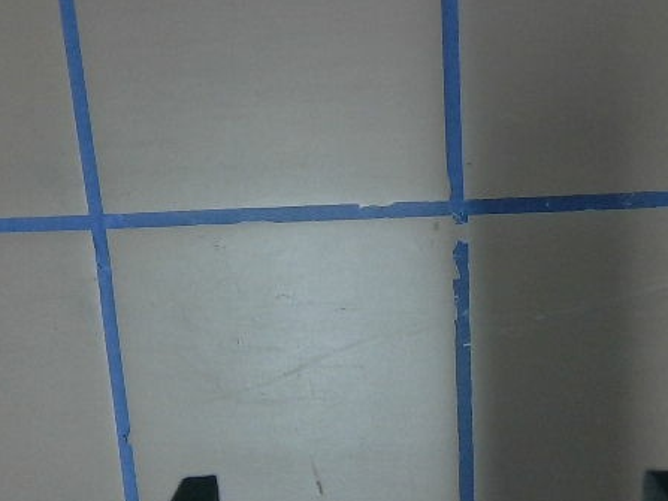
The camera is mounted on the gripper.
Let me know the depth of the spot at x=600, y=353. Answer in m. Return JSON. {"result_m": 0.439}
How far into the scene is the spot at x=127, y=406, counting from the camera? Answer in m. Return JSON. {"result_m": 0.496}
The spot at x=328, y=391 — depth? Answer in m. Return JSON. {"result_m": 0.472}
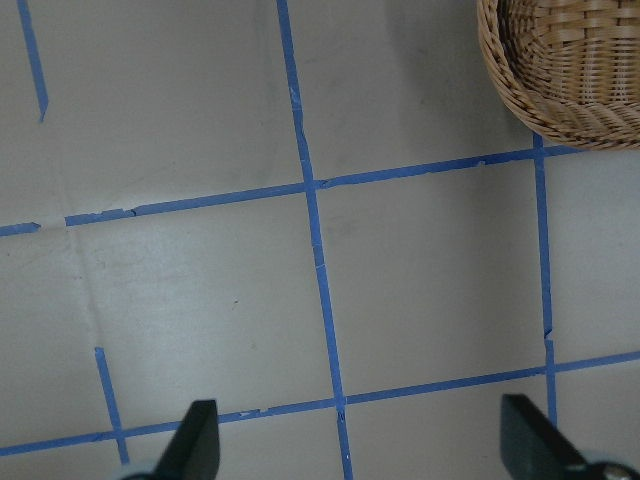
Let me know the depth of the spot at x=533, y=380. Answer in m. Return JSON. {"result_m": 0.515}
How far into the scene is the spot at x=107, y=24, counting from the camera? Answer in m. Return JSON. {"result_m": 0.437}
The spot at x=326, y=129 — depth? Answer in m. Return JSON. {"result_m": 0.461}
